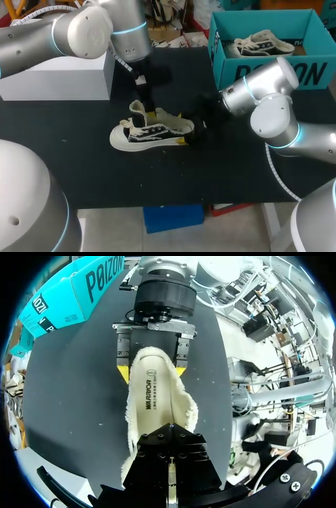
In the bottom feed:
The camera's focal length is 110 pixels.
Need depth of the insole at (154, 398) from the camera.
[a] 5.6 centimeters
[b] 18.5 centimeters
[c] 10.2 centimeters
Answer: b
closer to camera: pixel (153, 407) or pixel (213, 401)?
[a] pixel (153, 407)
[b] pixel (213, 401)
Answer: a
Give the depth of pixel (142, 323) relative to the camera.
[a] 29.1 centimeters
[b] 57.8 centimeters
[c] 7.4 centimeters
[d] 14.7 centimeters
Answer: d
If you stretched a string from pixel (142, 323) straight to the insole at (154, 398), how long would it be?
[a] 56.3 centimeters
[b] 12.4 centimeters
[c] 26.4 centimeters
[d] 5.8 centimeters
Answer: b
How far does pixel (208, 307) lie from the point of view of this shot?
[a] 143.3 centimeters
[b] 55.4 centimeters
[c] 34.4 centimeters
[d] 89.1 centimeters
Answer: c
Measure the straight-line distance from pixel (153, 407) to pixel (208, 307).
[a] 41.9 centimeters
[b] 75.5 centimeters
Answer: a
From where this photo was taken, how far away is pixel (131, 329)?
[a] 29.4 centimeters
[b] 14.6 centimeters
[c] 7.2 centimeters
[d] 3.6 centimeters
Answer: b
